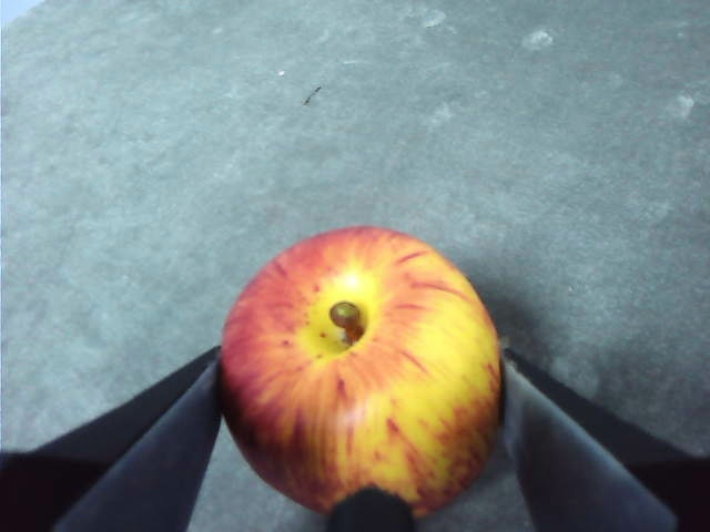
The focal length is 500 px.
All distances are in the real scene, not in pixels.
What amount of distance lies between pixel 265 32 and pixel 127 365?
0.753 ft

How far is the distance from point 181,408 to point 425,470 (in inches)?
1.97

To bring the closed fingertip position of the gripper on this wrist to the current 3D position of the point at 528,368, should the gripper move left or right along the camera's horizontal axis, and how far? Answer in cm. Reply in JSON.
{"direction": "right", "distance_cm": 3.9}

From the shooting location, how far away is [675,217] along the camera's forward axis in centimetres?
18.0

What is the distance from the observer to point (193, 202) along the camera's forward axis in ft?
0.81

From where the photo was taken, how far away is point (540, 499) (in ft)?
0.35

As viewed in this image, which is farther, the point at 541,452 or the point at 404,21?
the point at 404,21

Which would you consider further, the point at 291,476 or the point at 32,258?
the point at 32,258

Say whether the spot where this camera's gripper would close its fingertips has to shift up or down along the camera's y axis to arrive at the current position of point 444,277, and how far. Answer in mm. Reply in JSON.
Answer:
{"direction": "up", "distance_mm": 23}

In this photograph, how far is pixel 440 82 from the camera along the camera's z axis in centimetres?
25.5

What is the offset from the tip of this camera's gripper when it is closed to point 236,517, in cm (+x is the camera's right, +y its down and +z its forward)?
(-4.0, 5.4, 2.5)

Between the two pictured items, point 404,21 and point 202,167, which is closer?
point 202,167

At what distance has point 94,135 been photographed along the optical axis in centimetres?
30.3

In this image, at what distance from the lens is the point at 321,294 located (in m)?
0.12

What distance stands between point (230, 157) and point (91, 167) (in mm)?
88

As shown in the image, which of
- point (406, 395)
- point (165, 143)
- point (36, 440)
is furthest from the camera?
point (165, 143)

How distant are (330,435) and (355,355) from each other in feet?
0.06

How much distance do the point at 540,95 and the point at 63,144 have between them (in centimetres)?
27.4

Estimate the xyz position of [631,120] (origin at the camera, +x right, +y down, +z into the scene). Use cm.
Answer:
(11.2, -6.1, 21.1)

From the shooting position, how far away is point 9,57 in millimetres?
404

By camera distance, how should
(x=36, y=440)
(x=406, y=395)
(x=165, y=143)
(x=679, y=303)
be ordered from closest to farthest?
(x=406, y=395), (x=679, y=303), (x=36, y=440), (x=165, y=143)

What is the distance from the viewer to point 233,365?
115 mm

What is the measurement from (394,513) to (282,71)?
27.8 cm

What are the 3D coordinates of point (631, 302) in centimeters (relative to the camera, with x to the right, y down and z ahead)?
(8.9, 1.3, 16.7)

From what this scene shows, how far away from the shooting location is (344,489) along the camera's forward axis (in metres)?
0.10

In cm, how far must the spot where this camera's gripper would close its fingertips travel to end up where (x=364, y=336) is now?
2.6

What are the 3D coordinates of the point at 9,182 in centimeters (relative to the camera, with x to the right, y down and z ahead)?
(-21.0, -4.9, 29.7)
